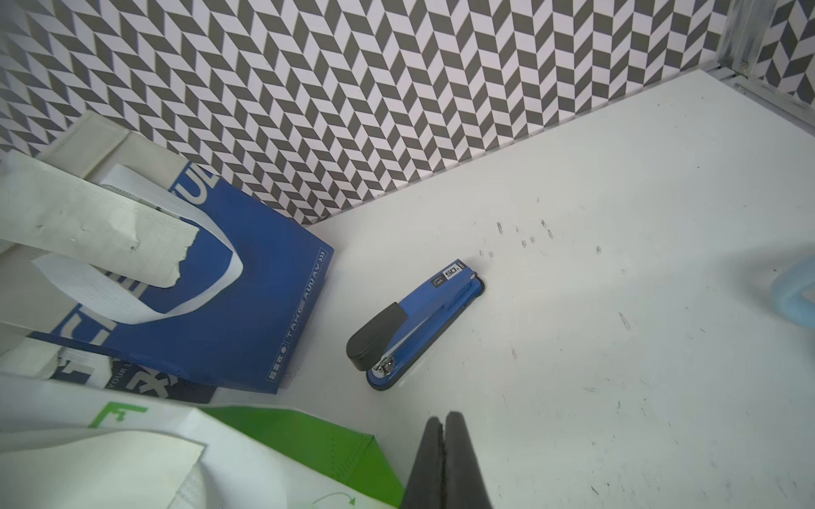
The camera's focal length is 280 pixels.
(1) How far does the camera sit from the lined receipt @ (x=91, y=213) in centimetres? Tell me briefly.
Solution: The lined receipt @ (x=91, y=213) has a depth from the camera of 26.9 cm.
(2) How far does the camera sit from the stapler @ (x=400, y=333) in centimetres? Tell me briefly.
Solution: The stapler @ (x=400, y=333) has a depth from the camera of 26.2 cm.
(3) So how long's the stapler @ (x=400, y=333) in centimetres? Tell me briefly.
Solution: The estimate for the length of the stapler @ (x=400, y=333) is 13.9 cm.
